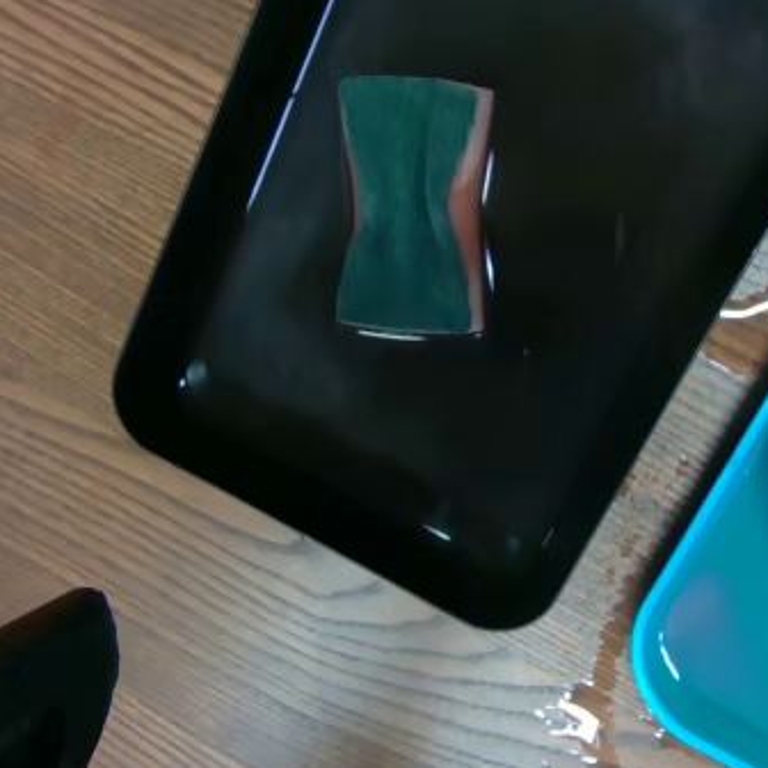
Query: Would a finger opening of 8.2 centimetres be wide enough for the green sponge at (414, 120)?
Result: Yes.
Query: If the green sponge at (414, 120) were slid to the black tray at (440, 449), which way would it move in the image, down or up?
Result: Down.
